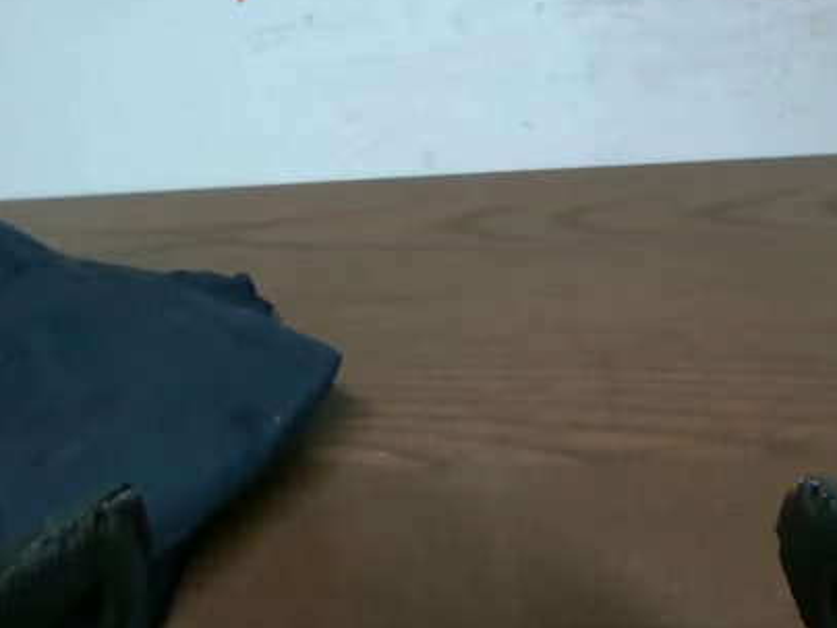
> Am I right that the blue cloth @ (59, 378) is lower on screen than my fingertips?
No
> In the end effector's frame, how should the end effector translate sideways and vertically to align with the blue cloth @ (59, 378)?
Left 18.0 centimeters, then down 9.8 centimeters
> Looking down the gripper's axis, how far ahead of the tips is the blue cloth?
17.5 centimeters
